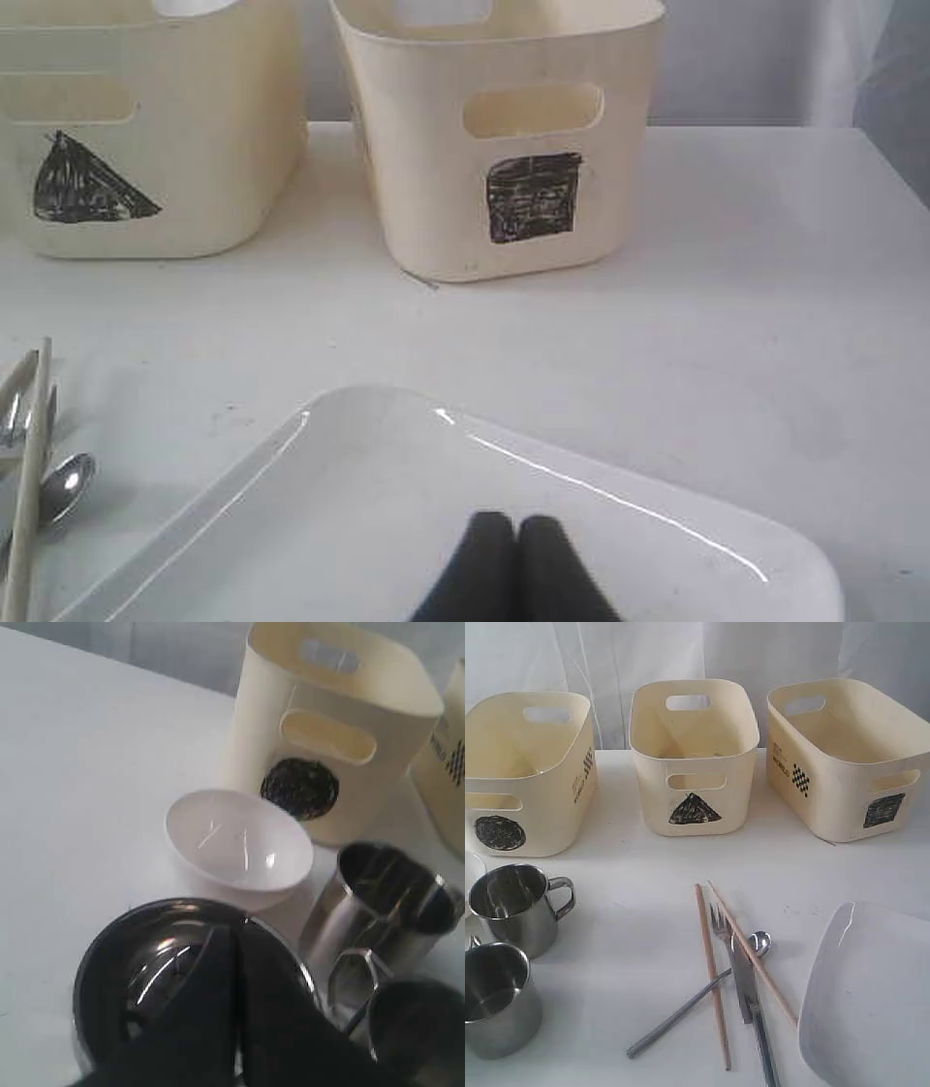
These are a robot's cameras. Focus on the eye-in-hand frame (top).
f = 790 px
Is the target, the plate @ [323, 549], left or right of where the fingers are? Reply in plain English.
Left!

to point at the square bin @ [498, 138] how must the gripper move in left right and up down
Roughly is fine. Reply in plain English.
6 millimetres left and 32 millimetres up to line up with the square bin @ [498, 138].

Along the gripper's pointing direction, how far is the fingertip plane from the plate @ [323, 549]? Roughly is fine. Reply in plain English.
Looks like 188 millimetres.

